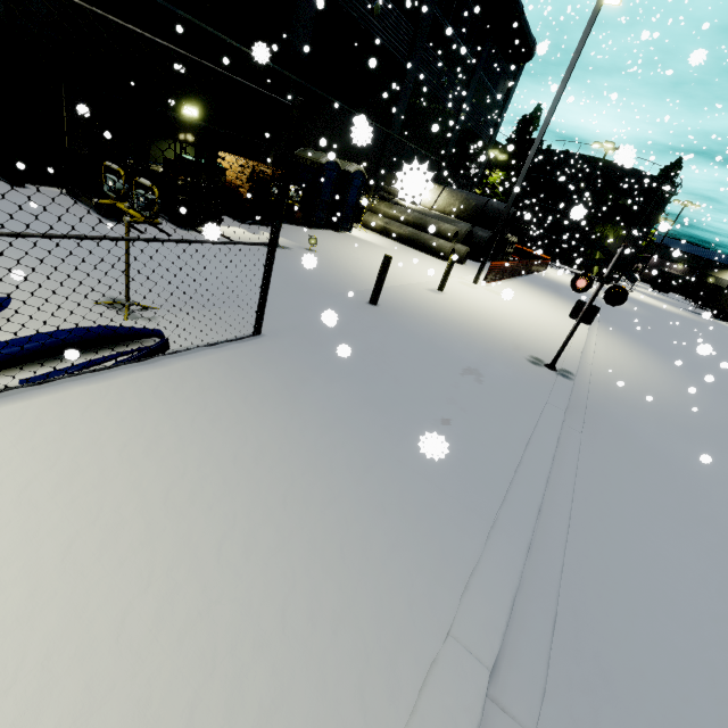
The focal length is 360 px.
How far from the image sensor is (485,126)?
2972 centimetres

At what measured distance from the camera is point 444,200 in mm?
24344

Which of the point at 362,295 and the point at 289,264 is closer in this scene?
the point at 362,295

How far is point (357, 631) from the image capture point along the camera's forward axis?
238 centimetres

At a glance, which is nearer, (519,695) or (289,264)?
(519,695)

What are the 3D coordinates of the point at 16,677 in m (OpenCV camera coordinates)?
(-1.68, 1.52, 1.76)

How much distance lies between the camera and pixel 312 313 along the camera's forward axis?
7.00 m

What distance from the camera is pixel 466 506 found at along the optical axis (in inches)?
145

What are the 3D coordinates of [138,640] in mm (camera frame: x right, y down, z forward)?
(-1250, 1534, 2016)

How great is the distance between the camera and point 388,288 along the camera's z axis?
10.4m

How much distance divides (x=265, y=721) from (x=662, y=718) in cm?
298

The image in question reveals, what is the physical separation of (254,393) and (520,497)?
321cm

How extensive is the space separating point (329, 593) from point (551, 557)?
243 cm

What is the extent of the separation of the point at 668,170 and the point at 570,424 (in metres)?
70.0

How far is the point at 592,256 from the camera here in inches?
1812

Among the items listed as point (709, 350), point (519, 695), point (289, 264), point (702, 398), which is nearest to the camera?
point (519, 695)

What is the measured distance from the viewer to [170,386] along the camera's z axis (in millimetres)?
3945

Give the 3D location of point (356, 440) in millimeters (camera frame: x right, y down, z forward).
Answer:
(-82, 855, 4055)

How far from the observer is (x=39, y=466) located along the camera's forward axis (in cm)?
271

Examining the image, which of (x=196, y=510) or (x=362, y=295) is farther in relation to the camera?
(x=362, y=295)

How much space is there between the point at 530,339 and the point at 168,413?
9.31m

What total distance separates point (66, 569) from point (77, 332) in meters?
2.57

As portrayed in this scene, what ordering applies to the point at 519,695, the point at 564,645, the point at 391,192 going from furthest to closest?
the point at 391,192
the point at 564,645
the point at 519,695
